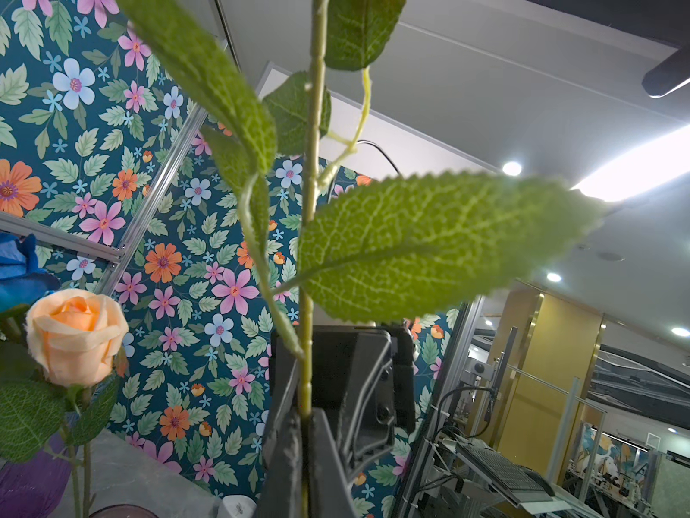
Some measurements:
The depth of point (86, 194) is 64.1 cm.
Point (45, 223) lies at roughly 57.3 cm from the camera.
The 3D distance between point (86, 194) and point (651, 93) comes to 203.8 cm.
Measured in 3D, the distance from point (45, 223) to point (595, 123) is 234.4 cm.
